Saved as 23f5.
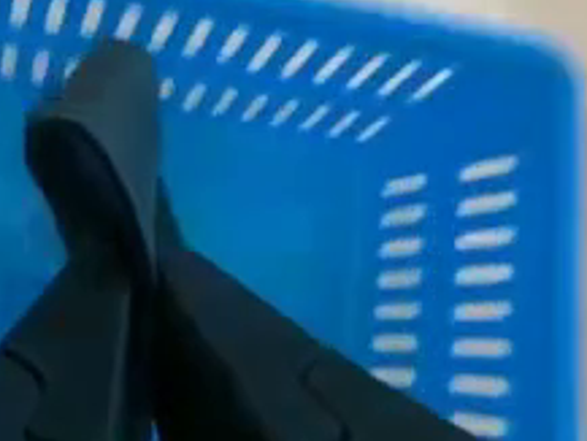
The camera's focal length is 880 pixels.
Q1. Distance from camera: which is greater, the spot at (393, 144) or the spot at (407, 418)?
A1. The spot at (393, 144).

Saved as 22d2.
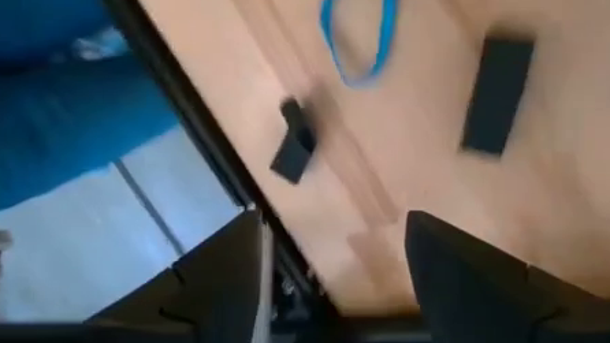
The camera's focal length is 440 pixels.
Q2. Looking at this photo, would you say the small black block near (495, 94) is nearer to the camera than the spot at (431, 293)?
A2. Nope.

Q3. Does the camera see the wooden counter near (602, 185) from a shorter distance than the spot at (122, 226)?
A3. Yep.

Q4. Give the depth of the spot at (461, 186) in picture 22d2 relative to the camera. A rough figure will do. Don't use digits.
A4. Two hundred twenty-eight millimetres.

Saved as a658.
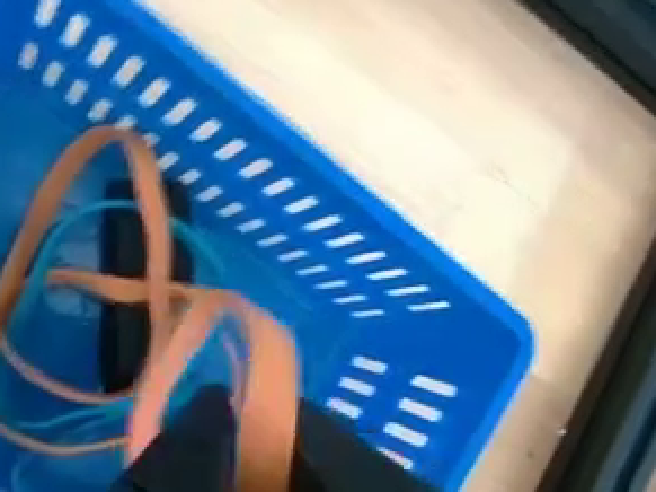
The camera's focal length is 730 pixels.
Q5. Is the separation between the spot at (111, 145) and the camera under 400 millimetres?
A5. Yep.

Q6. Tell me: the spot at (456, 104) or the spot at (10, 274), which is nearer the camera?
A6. The spot at (10, 274).

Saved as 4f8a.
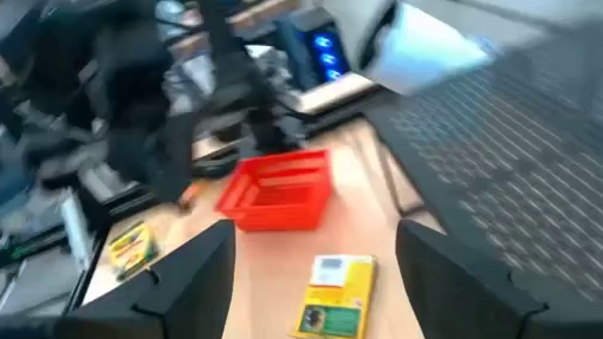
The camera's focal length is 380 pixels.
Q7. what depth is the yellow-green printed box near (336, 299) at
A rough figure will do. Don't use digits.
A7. Three hundred ninety-nine millimetres.

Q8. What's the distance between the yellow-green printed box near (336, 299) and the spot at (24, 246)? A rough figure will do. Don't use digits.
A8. Six hundred eighty-eight millimetres.

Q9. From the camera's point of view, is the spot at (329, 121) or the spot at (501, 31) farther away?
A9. The spot at (501, 31).

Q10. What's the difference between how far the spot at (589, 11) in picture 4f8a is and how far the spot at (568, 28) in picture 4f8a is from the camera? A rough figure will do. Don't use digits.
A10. One thousand nine hundred twenty-one millimetres.

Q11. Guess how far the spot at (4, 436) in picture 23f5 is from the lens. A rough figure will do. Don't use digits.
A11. Fifty-nine millimetres.

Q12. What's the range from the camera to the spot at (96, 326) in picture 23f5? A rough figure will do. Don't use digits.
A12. Seventy-eight millimetres.

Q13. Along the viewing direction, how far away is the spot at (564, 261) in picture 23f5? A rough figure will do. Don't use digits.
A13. One hundred seventy-four millimetres.

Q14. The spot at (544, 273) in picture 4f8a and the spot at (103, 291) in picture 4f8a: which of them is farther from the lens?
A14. The spot at (103, 291) in picture 4f8a.

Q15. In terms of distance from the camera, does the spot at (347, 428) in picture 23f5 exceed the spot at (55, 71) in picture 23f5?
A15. Nope.

